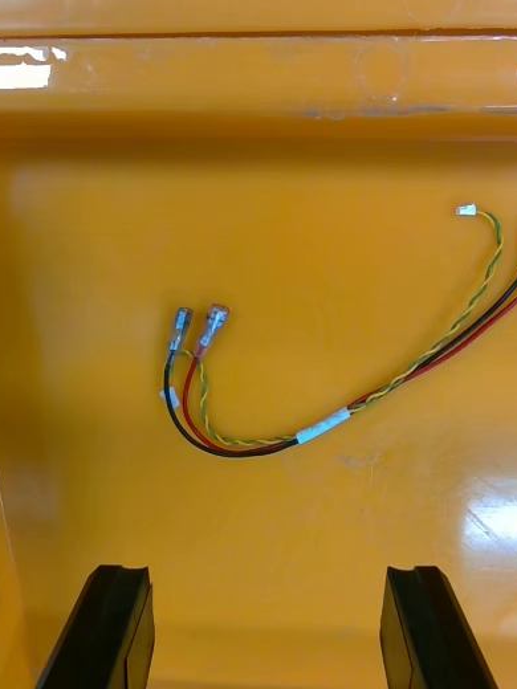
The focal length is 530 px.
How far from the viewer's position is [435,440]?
0.708 ft

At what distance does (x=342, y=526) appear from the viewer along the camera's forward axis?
0.234 meters

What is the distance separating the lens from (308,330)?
0.203 metres

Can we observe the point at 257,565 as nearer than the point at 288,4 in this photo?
No

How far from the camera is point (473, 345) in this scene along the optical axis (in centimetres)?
20.0

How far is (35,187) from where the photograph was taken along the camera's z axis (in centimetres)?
19.1

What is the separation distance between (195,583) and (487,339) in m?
0.173

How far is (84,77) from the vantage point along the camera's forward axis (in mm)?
117

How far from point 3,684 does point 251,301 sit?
22.0 cm

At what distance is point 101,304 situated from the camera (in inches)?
8.09

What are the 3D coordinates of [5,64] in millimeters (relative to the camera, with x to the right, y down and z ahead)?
(-57, -64, 117)

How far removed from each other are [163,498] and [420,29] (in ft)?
0.661

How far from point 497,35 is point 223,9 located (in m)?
0.059

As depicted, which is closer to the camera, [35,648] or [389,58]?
[389,58]

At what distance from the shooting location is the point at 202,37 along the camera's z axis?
0.112 metres

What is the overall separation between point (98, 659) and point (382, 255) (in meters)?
0.153

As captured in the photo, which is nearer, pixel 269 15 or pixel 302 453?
pixel 269 15

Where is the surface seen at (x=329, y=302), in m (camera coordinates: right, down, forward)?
(0.027, -0.016, 0.199)

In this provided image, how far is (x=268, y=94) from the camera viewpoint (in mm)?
116

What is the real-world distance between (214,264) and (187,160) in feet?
0.125

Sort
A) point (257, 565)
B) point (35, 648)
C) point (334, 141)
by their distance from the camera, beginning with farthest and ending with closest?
point (35, 648) > point (257, 565) > point (334, 141)

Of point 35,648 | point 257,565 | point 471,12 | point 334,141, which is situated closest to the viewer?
point 471,12

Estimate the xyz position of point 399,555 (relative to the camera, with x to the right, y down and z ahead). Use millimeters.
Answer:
(64, 96, 238)
